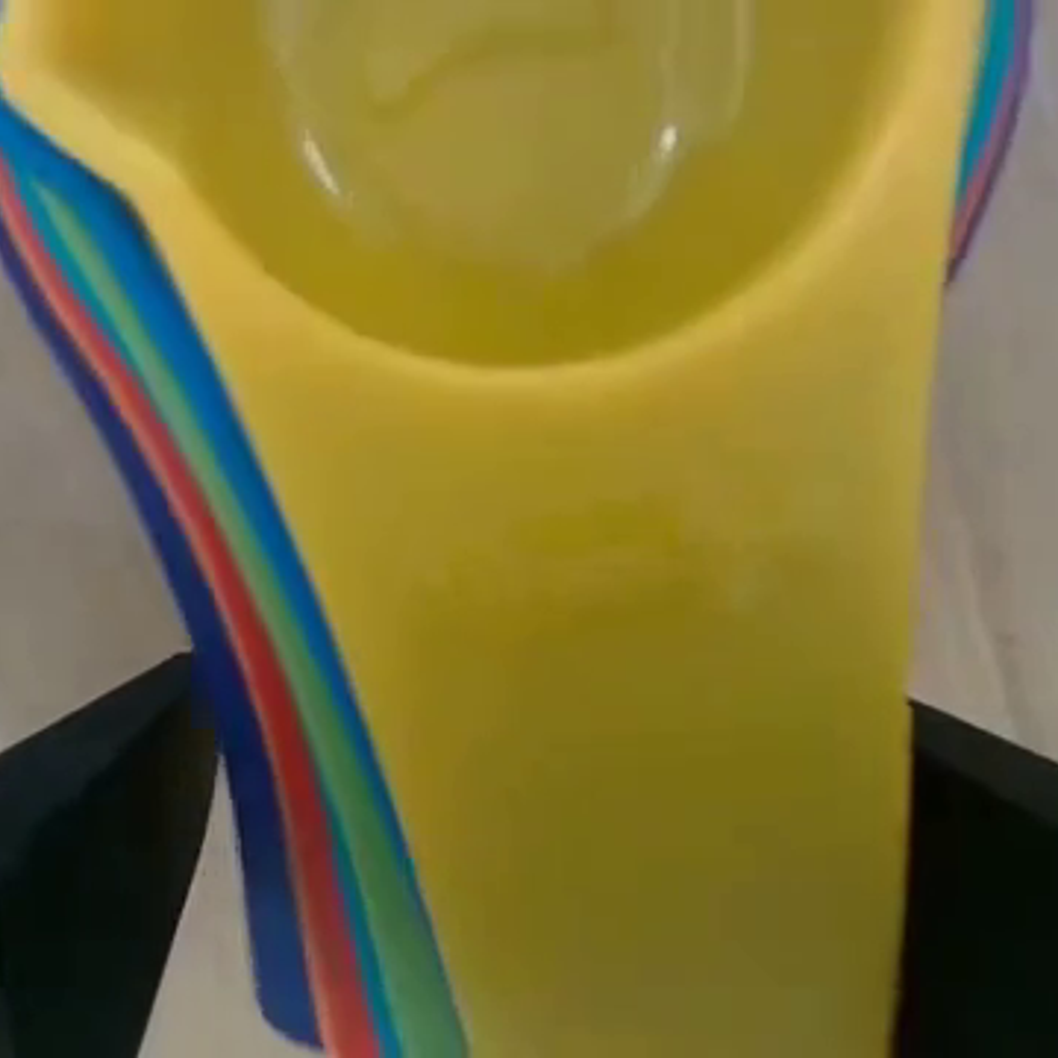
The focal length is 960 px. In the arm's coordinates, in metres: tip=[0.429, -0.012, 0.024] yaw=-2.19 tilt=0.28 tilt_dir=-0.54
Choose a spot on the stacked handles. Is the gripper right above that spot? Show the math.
Stacked handles: at (580, 733)
Going straight down, the gripper lands at: (498, 702)
Error right in the picture ≈ 0.003 m
Error up in the picture ≈ 0.007 m, ignoring height (the point only appears below the landing spot because of the viewpoint)
Picture right, in the arm's axes = (cos(yaw), sin(yaw)) = (cos(-2.19), sin(-2.19)) = (-0.580, -0.814)
Picture up, in the arm's axes = (-sin(yaw), cos(yaw)) = (0.814, -0.580)
Move = error right × picture right + error up × picture up = 0.003 × (-0.580, -0.814) + 0.007 × (0.814, -0.580) = (0.004, -0.007) m
New position = tip + move = (0.429, -0.012) + (0.004, -0.007) = (0.433, -0.019) m
Distance to move = √(0.004² + (-0.007)²) = 0.008 m
Lined up (within 0.02 m)? 0.008 < 0.02, so yes
